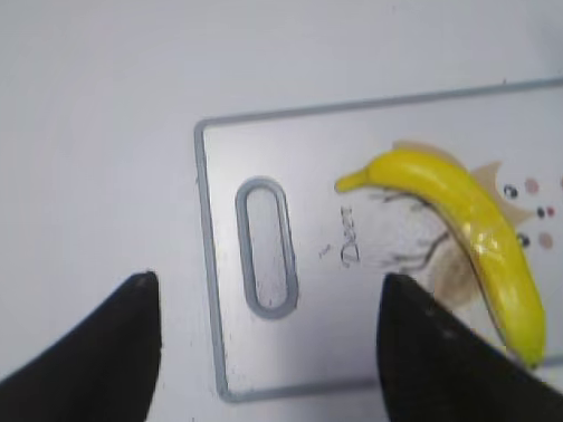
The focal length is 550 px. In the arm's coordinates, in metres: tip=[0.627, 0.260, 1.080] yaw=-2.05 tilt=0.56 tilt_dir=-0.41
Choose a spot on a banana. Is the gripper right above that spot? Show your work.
Banana: pixel (463, 231)
Going straight down, the gripper lands at: (277, 290)
Offset right in the picture ≈ 0.133 m
Offset up in the picture ≈ 0.044 m
Picture right, in the arm's axes = (cos(yaw), sin(yaw)) = (cos(-2.05), sin(-2.05)) = (-0.461, -0.887)
Picture up, in the arm's axes = (-sin(yaw), cos(yaw)) = (0.887, -0.461)
Move = offset right · picture right + offset up · picture up = 0.133 · (-0.461, -0.887) + 0.044 · (0.887, -0.461) = (-0.022, -0.138) m
Target = tip + move = (0.627, 0.260) + (-0.022, -0.138) = (0.605, 0.122) m
Distance to move = √((-0.022)² + (-0.138)²) = 0.140 m
Lined up (within 0.02 m)? 0.140 ≥ 0.02, so no
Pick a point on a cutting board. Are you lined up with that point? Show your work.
Cutting board: pixel (223, 332)
Going straight down, the gripper lands at: (277, 290)
Offset right in the picture ≈ -0.041 m
Offset up in the picture ≈ -0.032 m
Picture right, in the arm's axes = (cos(yaw), sin(yaw)) = (cos(-2.05), sin(-2.05)) = (-0.461, -0.887)
Picture up, in the arm's axes = (-sin(yaw), cos(yaw)) = (0.887, -0.461)
Move = offset right · picture right + offset up · picture up = -0.041 · (-0.461, -0.887) + (-0.032) · (0.887, -0.461) = (-0.009, 0.051) m
Target = tip + move = (0.627, 0.260) + (-0.009, 0.051) = (0.618, 0.311) m
Distance to move = √((-0.009)² + 0.051²) = 0.052 m
Lined up (within 0.02 m)? 0.052 ≥ 0.02, so no
